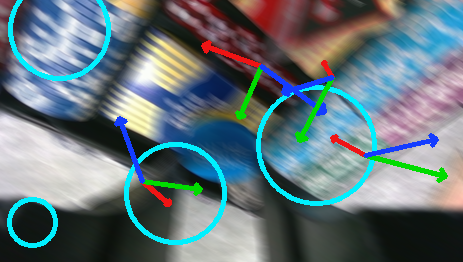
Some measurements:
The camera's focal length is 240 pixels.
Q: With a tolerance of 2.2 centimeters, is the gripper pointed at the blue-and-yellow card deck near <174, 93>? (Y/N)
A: N
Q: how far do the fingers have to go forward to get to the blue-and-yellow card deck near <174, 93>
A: 2.5 centimeters
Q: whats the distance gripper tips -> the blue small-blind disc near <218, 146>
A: 1.8 centimeters
